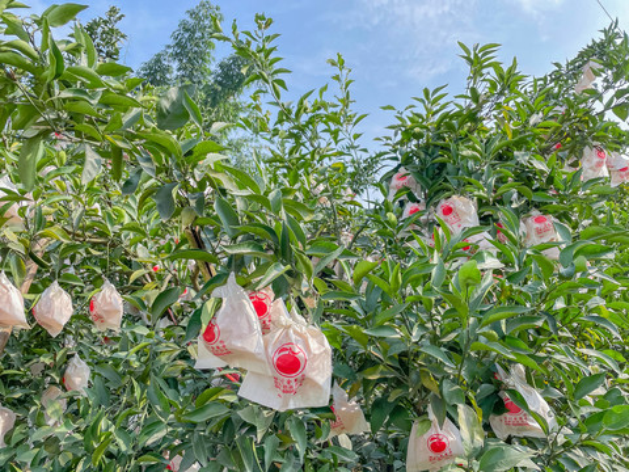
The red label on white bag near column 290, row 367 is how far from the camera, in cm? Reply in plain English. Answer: 101 centimetres.
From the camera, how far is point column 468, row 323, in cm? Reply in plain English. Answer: I'd estimate 112 centimetres.
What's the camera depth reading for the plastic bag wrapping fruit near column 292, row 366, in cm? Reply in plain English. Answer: Looks like 101 centimetres.
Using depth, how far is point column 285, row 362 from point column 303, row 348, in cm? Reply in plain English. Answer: Straight line: 4 centimetres.
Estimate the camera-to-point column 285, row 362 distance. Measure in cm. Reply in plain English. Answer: 101 centimetres from the camera.
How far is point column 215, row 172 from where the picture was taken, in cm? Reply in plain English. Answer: The depth is 109 centimetres.
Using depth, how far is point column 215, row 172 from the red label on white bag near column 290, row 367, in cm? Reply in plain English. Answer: About 34 centimetres apart.
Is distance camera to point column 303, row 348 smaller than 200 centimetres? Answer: Yes
